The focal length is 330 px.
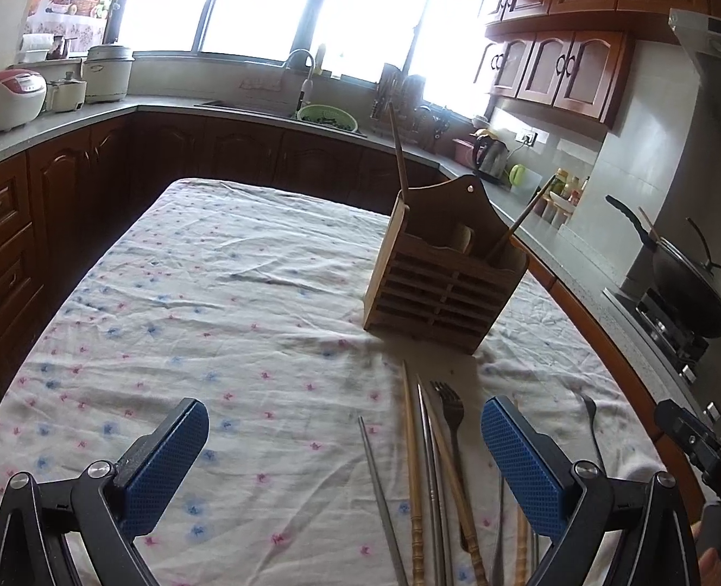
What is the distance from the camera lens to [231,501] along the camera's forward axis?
6.75 inches

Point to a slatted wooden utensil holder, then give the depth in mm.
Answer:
(440, 284), 337 mm

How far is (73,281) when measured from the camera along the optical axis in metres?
0.944

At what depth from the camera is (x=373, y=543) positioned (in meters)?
0.176

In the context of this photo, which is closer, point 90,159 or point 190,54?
point 90,159

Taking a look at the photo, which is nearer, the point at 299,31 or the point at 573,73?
the point at 573,73

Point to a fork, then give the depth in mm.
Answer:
(449, 409), 300 mm

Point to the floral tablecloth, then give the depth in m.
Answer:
(228,295), 0.336 m

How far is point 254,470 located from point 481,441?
203mm

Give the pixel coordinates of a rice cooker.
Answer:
[5, 99]

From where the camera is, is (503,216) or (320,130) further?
(320,130)

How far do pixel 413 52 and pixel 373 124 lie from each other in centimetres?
66.0

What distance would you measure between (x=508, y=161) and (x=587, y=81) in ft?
2.936

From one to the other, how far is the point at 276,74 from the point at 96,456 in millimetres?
1964

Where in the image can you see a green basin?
(328, 118)

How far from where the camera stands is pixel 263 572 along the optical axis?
139mm

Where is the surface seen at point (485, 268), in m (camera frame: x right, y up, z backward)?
(0.126, 0.026, -0.323)

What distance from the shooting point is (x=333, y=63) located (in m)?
1.605

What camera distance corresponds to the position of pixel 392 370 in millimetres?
323

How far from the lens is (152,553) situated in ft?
0.396

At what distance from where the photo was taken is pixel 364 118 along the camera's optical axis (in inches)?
68.26

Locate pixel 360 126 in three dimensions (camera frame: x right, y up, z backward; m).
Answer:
(0.008, 0.921, -1.695)
